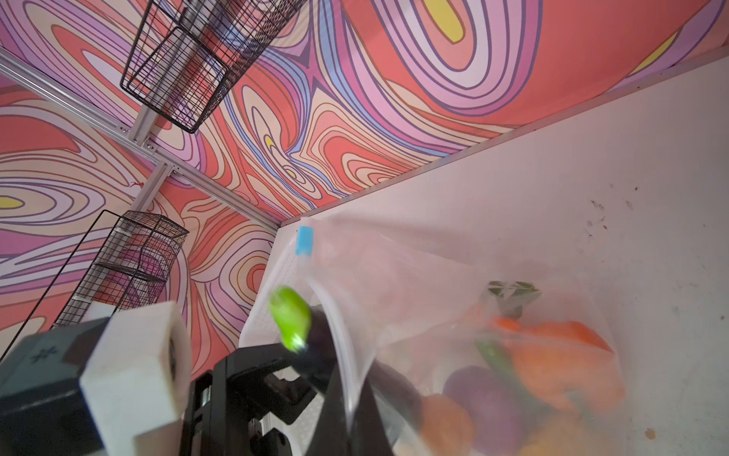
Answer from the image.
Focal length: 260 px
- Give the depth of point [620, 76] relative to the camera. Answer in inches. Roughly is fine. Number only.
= 15
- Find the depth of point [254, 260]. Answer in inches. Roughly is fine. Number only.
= 35
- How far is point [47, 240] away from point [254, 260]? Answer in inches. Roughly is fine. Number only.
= 19
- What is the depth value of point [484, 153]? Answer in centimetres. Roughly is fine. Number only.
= 48
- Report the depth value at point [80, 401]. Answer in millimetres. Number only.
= 71
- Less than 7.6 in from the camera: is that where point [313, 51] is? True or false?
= False.
